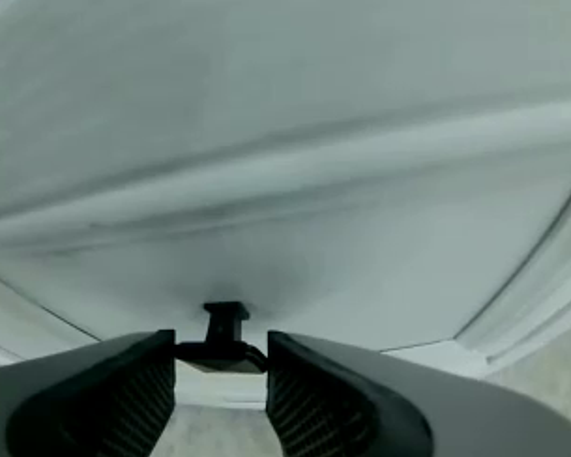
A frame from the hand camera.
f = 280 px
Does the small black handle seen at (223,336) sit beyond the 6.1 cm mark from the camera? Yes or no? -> yes
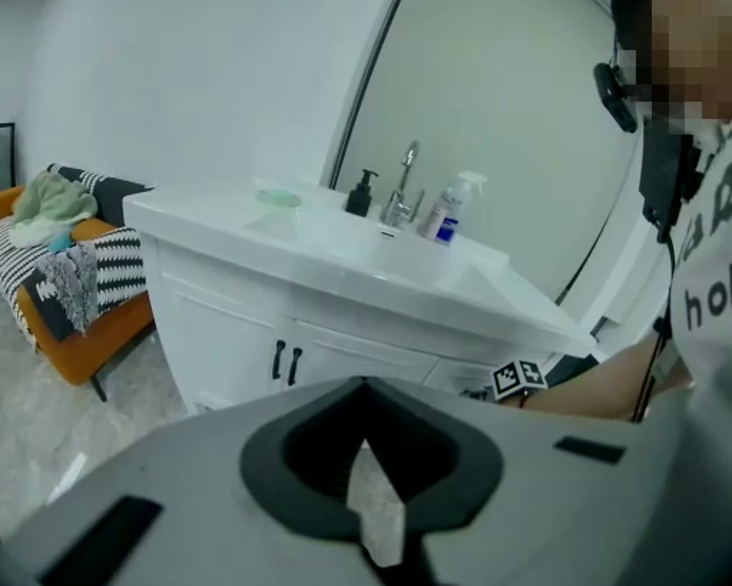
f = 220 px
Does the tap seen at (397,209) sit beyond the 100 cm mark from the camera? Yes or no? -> no
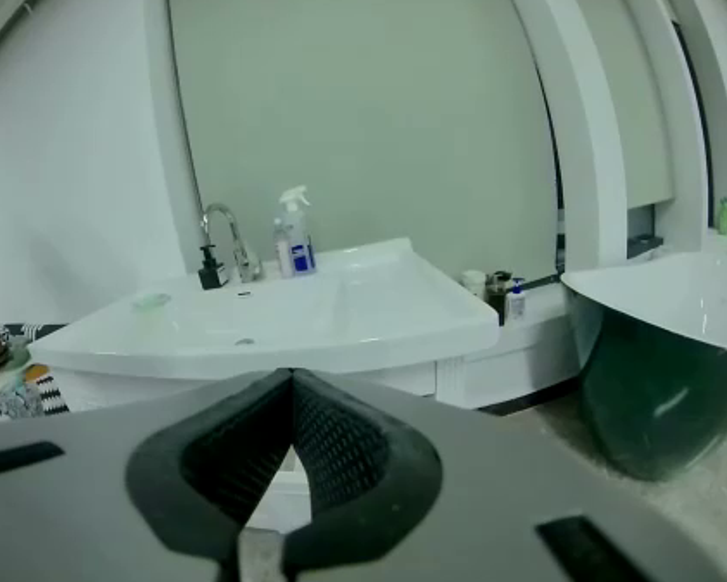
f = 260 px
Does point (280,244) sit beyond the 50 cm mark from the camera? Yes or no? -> yes
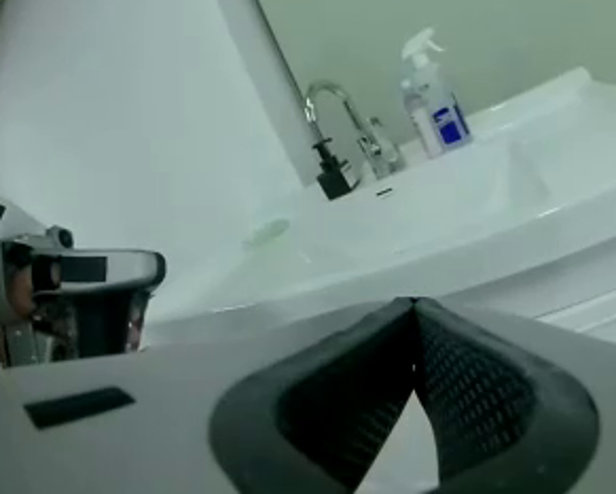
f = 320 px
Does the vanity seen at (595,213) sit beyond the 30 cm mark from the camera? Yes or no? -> no
